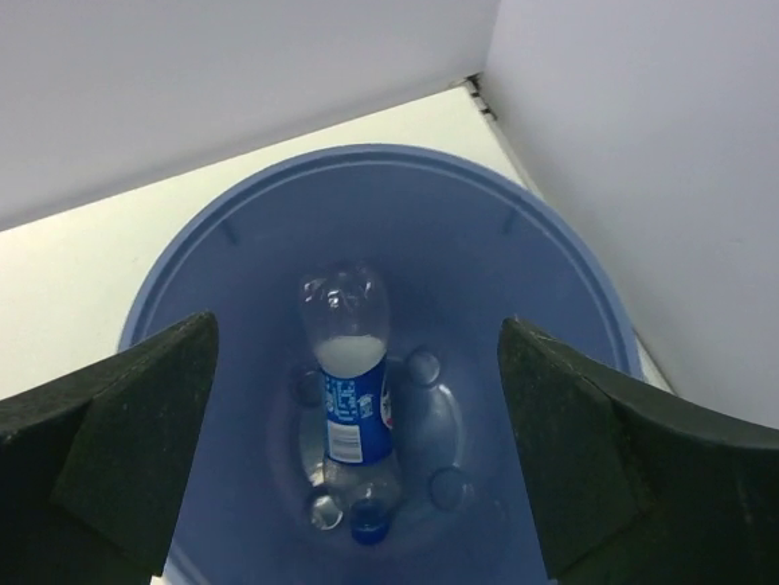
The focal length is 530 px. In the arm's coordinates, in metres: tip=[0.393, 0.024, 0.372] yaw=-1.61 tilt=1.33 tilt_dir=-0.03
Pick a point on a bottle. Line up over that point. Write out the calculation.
Bottle: at (345, 301)
Where the gripper would land: (375, 442)
Offset right in the picture ~ -0.021 m
Offset up in the picture ~ 0.094 m
Picture right, in the arm's axes = (cos(yaw), sin(yaw)) = (cos(-1.61), sin(-1.61)) = (-0.039, -0.999)
Picture up, in the arm's axes = (-sin(yaw), cos(yaw)) = (0.999, -0.039)
Move = offset right * picture right + offset up * picture up = -0.021 * (-0.039, -0.999) + 0.094 * (0.999, -0.039) = (0.095, 0.017) m
Goal = tip + move = (0.393, 0.024) + (0.095, 0.017) = (0.488, 0.041) m
Distance to move = sqrt(0.095**2 + 0.017**2) = 0.097 m
Already lined up (within 0.02 m)? 0.097 >= 0.02, so no
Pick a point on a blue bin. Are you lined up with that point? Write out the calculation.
Blue bin: at (470, 254)
Where the gripper would land: (375, 442)
Offset right in the picture ~ 0.062 m
Offset up in the picture ~ 0.103 m
Picture right, in the arm's axes = (cos(yaw), sin(yaw)) = (cos(-1.61), sin(-1.61)) = (-0.039, -0.999)
Picture up, in the arm's axes = (-sin(yaw), cos(yaw)) = (0.999, -0.039)
Move = offset right * picture right + offset up * picture up = 0.062 * (-0.039, -0.999) + 0.103 * (0.999, -0.039) = (0.100, -0.066) m
Goal = tip + move = (0.393, 0.024) + (0.100, -0.066) = (0.493, -0.042) m
Distance to move = sqrt(0.100**2 + (-0.066)**2) = 0.120 m
Lined up (within 0.02 m)? 0.120 >= 0.02, so no
